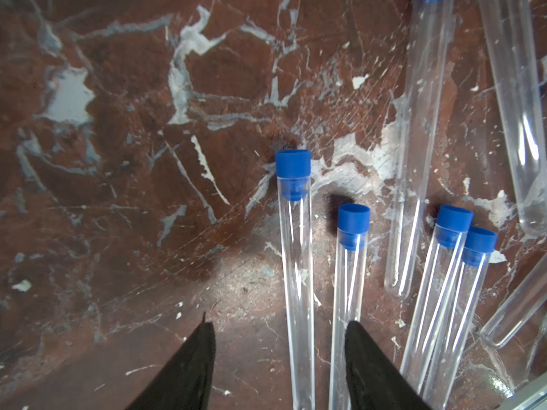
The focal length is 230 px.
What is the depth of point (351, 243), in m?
0.113
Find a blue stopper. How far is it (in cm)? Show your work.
Location: (454, 218)
Edge pixels: (447, 247), (457, 207)
Span in the image = √((457 - 447)² + (247 - 207)²) = 41 px
Physical span ≈ 2.2 cm
Distance = focal length · physical span / span in the image = 230 · 2.2 / 41 = 12.3 cm
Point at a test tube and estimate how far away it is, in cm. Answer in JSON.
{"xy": [354, 214], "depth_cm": 10.9}
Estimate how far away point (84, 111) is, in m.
0.088
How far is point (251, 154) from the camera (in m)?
0.105
